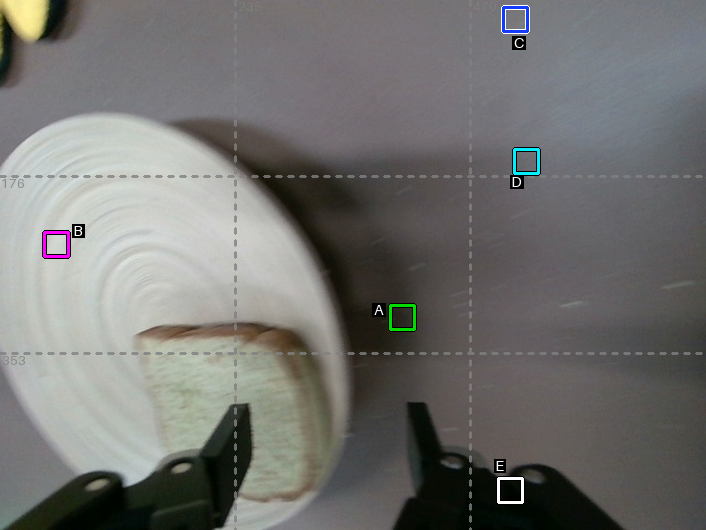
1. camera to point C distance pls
20 centimeters
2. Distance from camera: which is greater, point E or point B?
Point B
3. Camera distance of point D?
21 centimeters
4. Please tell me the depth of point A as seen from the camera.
26 centimeters
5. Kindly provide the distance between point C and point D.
7 centimeters
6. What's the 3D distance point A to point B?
27 centimeters
